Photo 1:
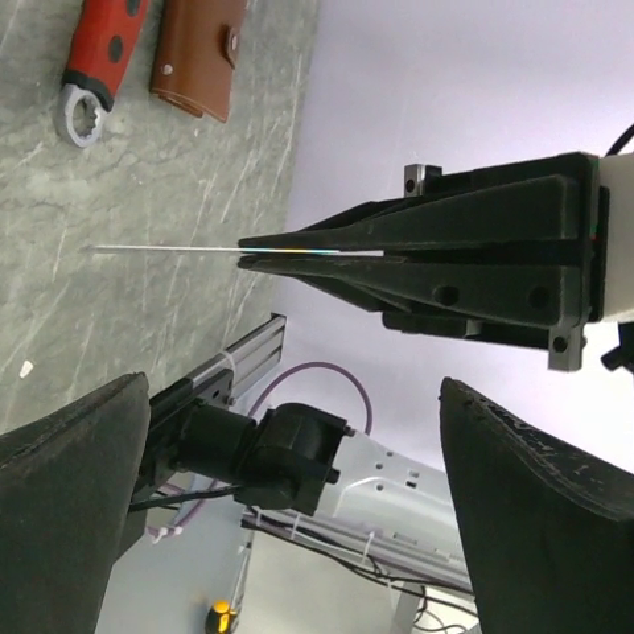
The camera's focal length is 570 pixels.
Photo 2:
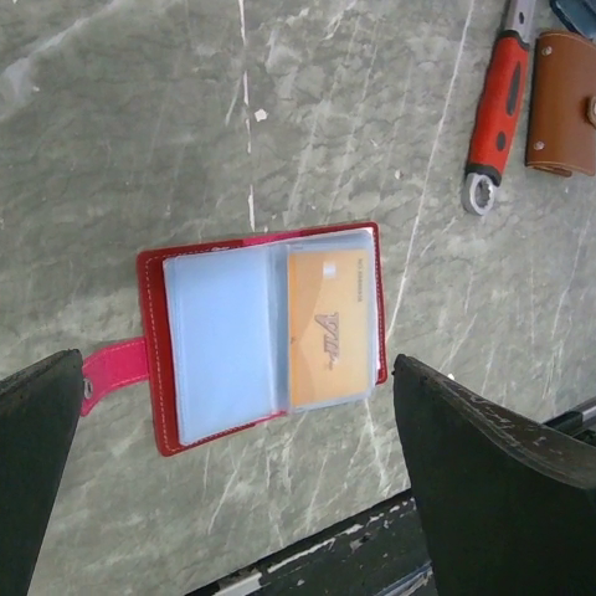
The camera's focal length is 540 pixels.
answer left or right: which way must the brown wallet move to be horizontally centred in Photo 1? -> right
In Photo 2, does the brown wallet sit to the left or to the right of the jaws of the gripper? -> right
